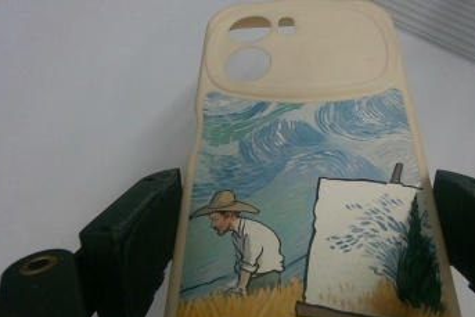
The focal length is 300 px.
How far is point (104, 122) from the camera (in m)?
0.188
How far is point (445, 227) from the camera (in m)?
0.084
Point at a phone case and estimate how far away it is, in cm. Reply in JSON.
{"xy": [309, 254], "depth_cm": 7.9}
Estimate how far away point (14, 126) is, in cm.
18.3
